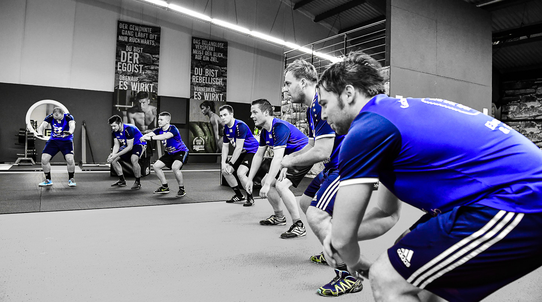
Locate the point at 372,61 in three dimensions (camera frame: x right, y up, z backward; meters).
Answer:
(0.37, 0.33, -1.26)

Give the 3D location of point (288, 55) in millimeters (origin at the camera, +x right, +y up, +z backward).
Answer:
(819, 4445, -15984)

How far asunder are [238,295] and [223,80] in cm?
1348

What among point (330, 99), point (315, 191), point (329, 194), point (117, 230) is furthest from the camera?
point (117, 230)

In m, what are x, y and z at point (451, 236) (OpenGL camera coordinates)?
(0.51, -0.24, -0.98)

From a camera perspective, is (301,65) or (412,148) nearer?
(412,148)

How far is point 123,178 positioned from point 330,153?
6.21m

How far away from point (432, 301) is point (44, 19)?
14487mm

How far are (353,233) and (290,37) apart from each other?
15.6 meters

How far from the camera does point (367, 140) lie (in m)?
1.01

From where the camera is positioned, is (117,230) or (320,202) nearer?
(320,202)

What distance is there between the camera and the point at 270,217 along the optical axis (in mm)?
4172

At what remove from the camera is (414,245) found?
1017 mm

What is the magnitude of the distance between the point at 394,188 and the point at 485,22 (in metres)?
10.8

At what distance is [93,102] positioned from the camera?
12.6m

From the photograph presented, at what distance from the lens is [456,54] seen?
8.84m

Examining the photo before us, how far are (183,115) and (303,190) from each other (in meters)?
8.25

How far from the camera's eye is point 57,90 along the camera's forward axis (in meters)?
12.1

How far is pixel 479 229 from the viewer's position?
0.96 m

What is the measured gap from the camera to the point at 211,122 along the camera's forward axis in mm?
14500

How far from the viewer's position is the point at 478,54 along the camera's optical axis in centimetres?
938

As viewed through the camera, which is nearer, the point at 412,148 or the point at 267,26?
the point at 412,148

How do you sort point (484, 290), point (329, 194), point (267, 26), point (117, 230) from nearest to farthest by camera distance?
point (484, 290), point (329, 194), point (117, 230), point (267, 26)
